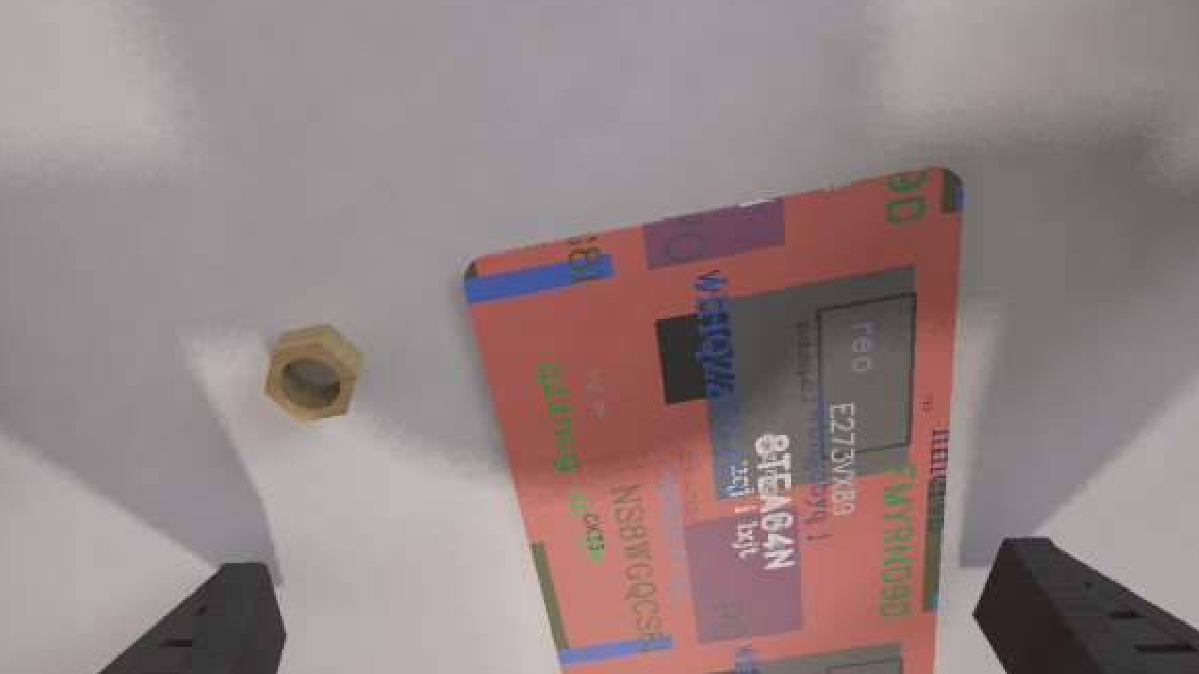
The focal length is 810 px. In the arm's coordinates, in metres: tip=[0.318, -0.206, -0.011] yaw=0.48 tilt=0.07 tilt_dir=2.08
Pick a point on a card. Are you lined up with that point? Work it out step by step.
Card: pixel (734, 454)
Where the gripper would land: (624, 565)
Gap right in the image ≈ 0.013 m
Gap up in the image ≈ 0.018 m
Image right, in the arm's axes = (cos(yaw), sin(yaw)) = (cos(0.48), sin(0.48)) = (0.887, 0.462)
Image up, in the arm's axes = (-sin(yaw), cos(yaw)) = (-0.462, 0.887)
Move = gap right * image right + gap up * image up = 0.013 * (0.887, 0.462) + 0.018 * (-0.462, 0.887) = (0.003, 0.022) m
New position = tip + move = (0.318, -0.206) + (0.003, 0.022) = (0.321, -0.184) m
Length of the move = sqrt(0.003^2 + 0.022^2) = 0.022 m
Lined up (within 0.02 m)? 0.022 >= 0.02, so no
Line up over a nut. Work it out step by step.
Nut: pixel (303, 392)
Where the gripper would land: (624, 565)
Gap right in the image ≈ -0.039 m
Gap up in the image ≈ 0.029 m
Image right, in the arm's axes = (cos(yaw), sin(yaw)) = (cos(0.48), sin(0.48)) = (0.887, 0.462)
Image up, in the arm's axes = (-sin(yaw), cos(yaw)) = (-0.462, 0.887)
Move = gap right * image right + gap up * image up = -0.039 * (0.887, 0.462) + 0.029 * (-0.462, 0.887) = (-0.048, 0.008) m
New position = tip + move = (0.318, -0.206) + (-0.048, 0.008) = (0.270, -0.198) m
Length of the move = sqrt((-0.048)^2 + 0.008^2) = 0.049 m
Lined up already (within 0.02 m)? 0.049 >= 0.02, so no
